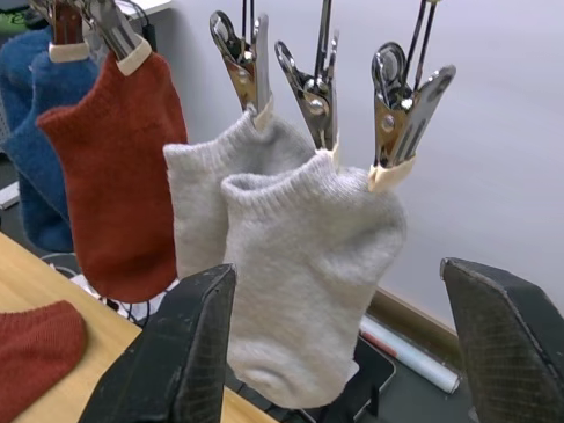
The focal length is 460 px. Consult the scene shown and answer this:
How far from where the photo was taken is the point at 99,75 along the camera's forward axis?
0.27 meters

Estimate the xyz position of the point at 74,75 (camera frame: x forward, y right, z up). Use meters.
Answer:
(0.275, -0.123, 0.080)

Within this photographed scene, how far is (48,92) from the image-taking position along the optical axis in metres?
0.28

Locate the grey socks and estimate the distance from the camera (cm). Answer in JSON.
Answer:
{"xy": [302, 263], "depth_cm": 22.8}

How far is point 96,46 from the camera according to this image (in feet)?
0.92

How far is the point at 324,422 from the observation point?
2.932 ft

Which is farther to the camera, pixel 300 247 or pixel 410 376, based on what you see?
pixel 410 376

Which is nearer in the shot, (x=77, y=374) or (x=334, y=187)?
(x=334, y=187)

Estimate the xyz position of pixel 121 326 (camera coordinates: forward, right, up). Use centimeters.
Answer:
(35.5, -12.5, -8.9)

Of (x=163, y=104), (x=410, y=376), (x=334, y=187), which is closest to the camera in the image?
(x=334, y=187)

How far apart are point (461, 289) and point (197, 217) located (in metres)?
0.17

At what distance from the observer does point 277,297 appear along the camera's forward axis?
0.786 ft

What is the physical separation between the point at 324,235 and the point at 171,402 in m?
0.16

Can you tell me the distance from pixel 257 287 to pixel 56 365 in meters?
0.18

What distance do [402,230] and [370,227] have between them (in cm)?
1.8

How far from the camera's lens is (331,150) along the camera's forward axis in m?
0.20

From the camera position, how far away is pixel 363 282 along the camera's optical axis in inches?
8.93

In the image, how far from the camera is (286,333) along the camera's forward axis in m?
0.25
